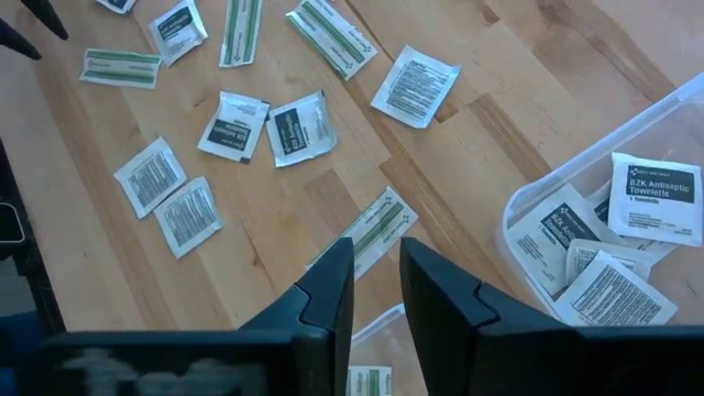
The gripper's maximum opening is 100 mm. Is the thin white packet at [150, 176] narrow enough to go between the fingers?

yes

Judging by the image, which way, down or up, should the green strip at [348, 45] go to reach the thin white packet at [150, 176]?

down

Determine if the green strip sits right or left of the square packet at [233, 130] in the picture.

right

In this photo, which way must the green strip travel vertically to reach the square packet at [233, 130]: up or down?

down

